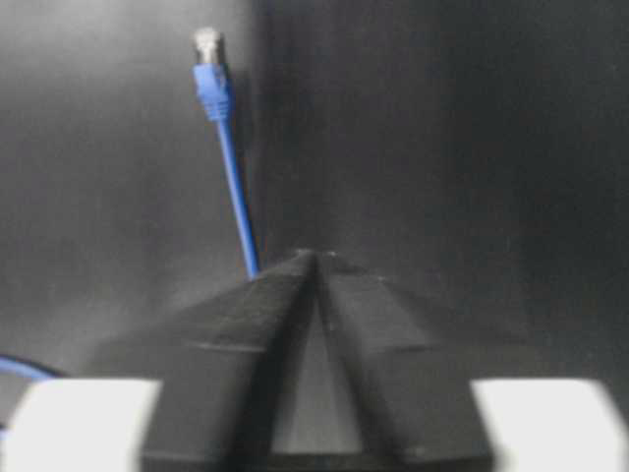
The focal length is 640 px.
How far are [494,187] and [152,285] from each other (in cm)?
16.6

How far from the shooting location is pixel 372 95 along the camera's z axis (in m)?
0.296

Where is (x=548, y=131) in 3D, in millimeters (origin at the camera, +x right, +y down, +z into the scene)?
(110, -53, 295)

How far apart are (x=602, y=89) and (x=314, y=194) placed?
0.141 m

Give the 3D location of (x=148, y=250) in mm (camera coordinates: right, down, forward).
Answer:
(-76, 2, 299)

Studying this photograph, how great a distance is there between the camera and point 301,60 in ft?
0.974

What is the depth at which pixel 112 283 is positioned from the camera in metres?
0.300

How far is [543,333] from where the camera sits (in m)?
0.297

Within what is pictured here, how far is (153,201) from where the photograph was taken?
299 mm

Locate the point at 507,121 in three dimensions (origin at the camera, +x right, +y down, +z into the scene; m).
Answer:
(0.091, -0.057, 0.295)

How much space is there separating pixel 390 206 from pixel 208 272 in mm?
90

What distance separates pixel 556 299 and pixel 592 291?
0.017 m

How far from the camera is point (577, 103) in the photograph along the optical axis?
29.5 cm

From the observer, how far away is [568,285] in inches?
11.67

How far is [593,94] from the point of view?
29.5cm

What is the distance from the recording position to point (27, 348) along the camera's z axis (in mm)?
300

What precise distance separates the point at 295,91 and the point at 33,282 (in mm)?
152

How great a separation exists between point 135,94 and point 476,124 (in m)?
0.159
